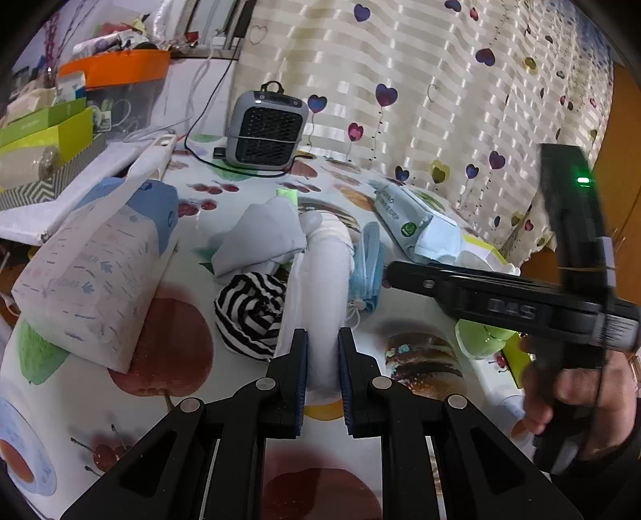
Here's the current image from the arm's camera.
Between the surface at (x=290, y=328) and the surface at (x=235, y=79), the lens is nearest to the surface at (x=290, y=328).
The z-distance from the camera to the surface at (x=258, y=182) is 34.9 cm.
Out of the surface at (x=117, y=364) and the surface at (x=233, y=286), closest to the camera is the surface at (x=117, y=364).
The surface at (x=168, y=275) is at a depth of 18.2 cm.
